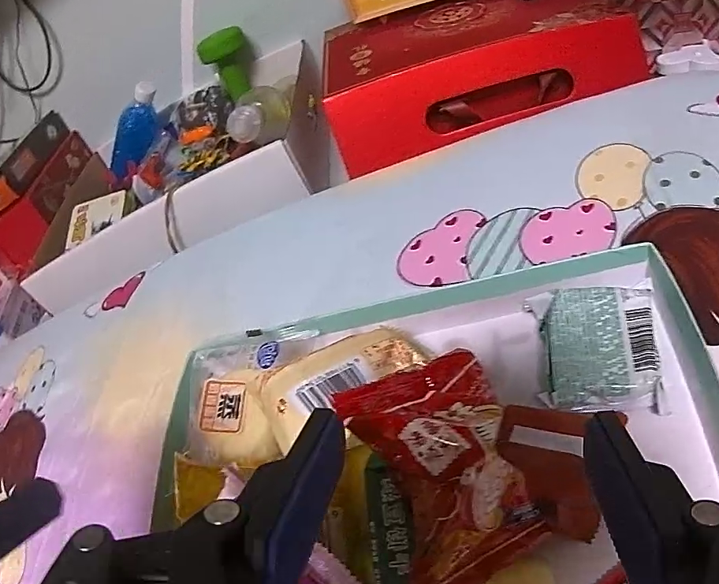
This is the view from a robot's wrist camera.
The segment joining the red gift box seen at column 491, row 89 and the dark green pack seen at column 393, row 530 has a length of 0.40 m.
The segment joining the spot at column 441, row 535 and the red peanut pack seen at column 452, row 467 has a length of 0.02 m.
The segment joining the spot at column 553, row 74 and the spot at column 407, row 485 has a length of 0.41 m.
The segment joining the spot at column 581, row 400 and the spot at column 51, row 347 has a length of 0.51 m.
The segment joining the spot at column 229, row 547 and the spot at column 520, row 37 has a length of 0.47 m.
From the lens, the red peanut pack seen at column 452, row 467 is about 0.14 m away.
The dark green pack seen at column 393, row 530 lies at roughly 0.17 m from the camera.
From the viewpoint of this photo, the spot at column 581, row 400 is 0.19 m away.
